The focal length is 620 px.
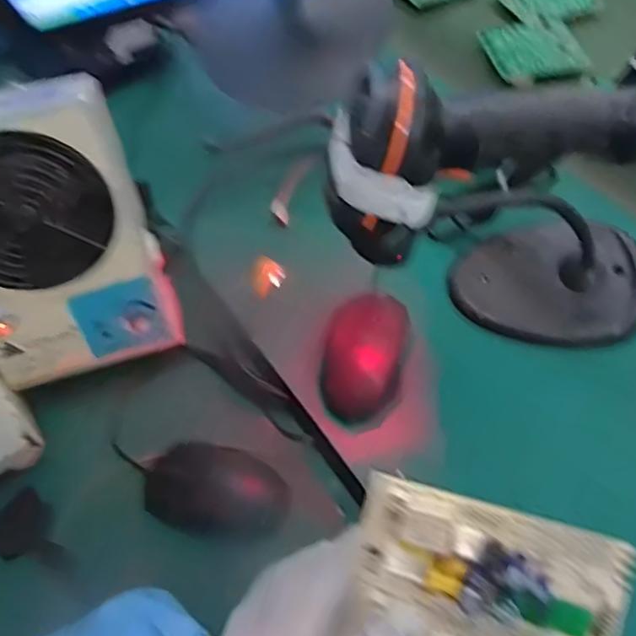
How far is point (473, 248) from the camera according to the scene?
54.5 cm

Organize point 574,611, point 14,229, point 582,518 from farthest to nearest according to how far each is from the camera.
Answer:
point 582,518, point 14,229, point 574,611

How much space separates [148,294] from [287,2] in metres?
0.301

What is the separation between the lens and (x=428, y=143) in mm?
310

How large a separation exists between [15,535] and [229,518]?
0.162m

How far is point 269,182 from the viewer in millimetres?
614

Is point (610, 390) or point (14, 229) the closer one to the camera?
point (14, 229)

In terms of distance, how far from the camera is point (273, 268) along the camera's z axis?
1.814 ft

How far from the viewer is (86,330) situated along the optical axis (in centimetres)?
51.1

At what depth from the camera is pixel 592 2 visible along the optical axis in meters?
0.731

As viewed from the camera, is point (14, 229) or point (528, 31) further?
point (528, 31)

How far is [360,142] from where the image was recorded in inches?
12.29

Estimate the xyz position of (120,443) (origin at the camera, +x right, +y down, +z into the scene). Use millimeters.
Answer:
(-162, 103, 532)

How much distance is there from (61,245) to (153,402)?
15.2 centimetres

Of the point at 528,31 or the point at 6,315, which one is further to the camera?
the point at 528,31

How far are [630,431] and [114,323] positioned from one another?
544 millimetres

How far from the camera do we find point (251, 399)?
0.545 m

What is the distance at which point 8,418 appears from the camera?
1.667ft

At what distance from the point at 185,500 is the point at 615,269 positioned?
0.399 m

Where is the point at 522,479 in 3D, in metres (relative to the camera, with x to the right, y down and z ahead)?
(0.254, 0.198, 0.752)

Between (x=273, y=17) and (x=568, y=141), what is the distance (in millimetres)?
371

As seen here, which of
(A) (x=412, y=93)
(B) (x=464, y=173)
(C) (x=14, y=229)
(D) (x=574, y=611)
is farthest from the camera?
(C) (x=14, y=229)

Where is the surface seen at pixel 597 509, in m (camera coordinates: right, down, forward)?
(0.310, 0.211, 0.668)
